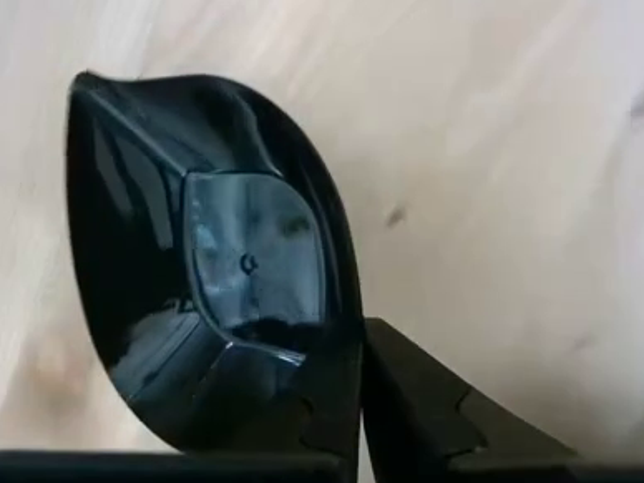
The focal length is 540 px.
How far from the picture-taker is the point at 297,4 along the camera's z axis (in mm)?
154

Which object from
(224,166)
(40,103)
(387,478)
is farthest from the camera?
(40,103)

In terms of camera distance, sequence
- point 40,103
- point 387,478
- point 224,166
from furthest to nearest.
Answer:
point 40,103 → point 224,166 → point 387,478

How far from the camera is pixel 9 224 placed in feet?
0.528

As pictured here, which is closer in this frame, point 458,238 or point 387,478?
point 387,478

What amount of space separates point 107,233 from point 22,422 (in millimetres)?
86

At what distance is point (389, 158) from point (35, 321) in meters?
0.122

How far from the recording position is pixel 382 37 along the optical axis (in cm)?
15.6

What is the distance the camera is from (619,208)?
165 millimetres

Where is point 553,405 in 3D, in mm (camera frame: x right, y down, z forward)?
(73, 52, 174)

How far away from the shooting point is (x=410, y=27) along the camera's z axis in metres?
0.156

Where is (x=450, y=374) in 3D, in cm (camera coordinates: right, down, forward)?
(1.9, 2.0, 8.1)

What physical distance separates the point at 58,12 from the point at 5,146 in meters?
0.043

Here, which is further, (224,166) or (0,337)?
(0,337)

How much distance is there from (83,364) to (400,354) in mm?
122

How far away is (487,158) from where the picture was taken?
0.162 meters

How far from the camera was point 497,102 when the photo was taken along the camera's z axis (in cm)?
15.9

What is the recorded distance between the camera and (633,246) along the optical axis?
167mm

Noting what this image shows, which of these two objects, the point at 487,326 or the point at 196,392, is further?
the point at 487,326

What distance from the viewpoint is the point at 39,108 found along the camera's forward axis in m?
0.156

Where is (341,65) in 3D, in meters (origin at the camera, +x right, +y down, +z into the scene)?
(0.005, -0.051, 0.157)

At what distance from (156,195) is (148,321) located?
0.103 feet

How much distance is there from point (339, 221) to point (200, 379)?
0.049m
